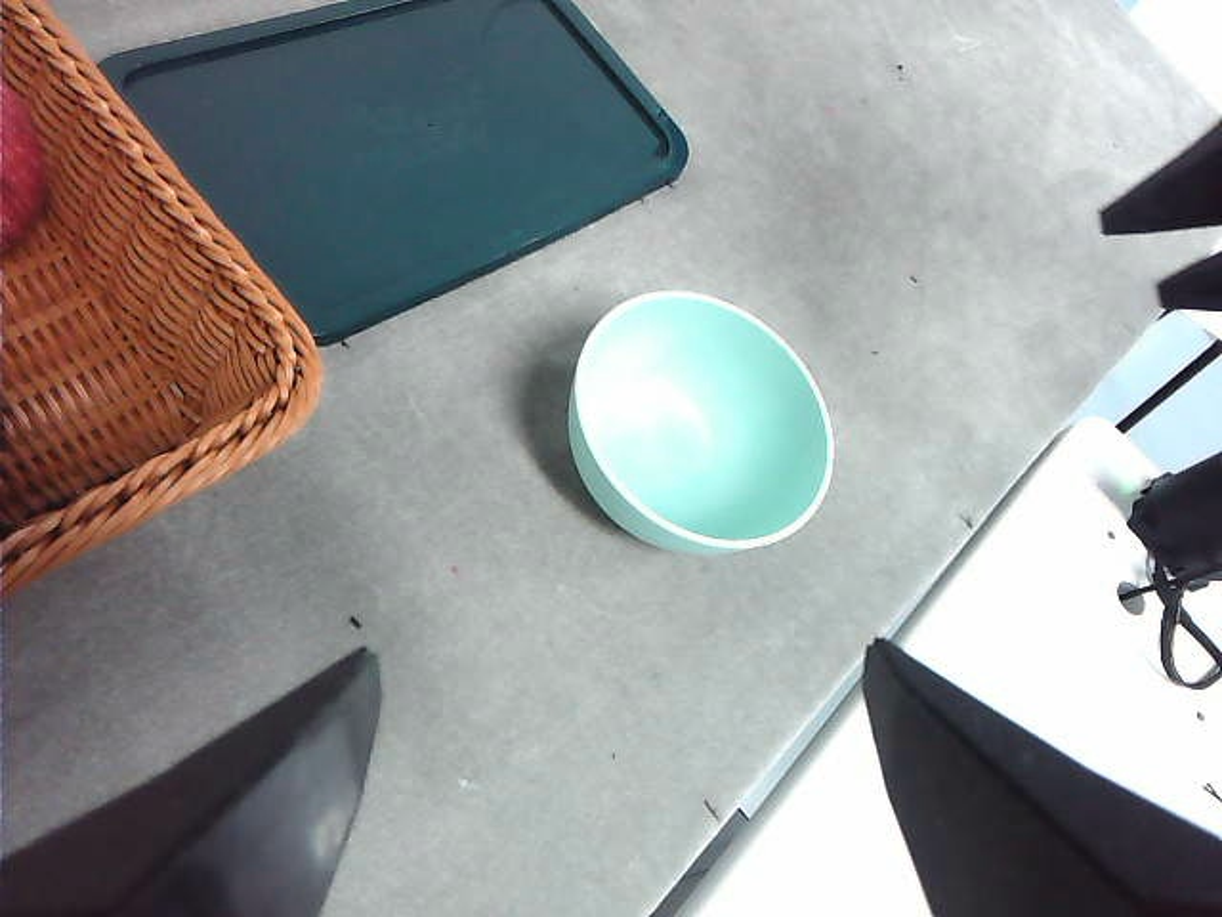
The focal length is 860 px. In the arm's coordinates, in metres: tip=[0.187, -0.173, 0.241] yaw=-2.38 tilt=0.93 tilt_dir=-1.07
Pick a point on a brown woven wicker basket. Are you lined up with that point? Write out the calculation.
Brown woven wicker basket: pixel (159, 363)
Spot straight below the gripper: (424, 852)
Offset right in the picture: about -0.121 m
Offset up in the picture: about 0.163 m
Picture right, in the arm's axes = (cos(yaw), sin(yaw)) = (cos(-2.38), sin(-2.38)) = (-0.724, -0.690)
Picture up, in the arm's axes = (-sin(yaw), cos(yaw)) = (0.690, -0.724)
Move = offset right * picture right + offset up * picture up = -0.121 * (-0.724, -0.690) + 0.163 * (0.690, -0.724) = (0.200, -0.035) m
Goal = tip + move = (0.187, -0.173) + (0.200, -0.035) = (0.387, -0.208) m
Distance to move = sqrt(0.200^2 + (-0.035)^2) = 0.203 m
Lined up (within 0.02 m)? 0.203 >= 0.02, so no
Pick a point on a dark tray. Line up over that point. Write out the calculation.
Dark tray: pixel (388, 151)
Spot straight below the gripper: (424, 852)
Offset right in the picture: about -0.055 m
Offset up in the picture: about 0.307 m
Picture right, in the arm's axes = (cos(yaw), sin(yaw)) = (cos(-2.38), sin(-2.38)) = (-0.724, -0.690)
Picture up, in the arm's axes = (-sin(yaw), cos(yaw)) = (0.690, -0.724)
Move = offset right * picture right + offset up * picture up = -0.055 * (-0.724, -0.690) + 0.307 * (0.690, -0.724) = (0.252, -0.184) m
Goal = tip + move = (0.187, -0.173) + (0.252, -0.184) = (0.439, -0.357) m
Distance to move = sqrt(0.252^2 + (-0.184)^2) = 0.312 m
Lined up to begin with (within 0.02 m)? 0.312 >= 0.02, so no
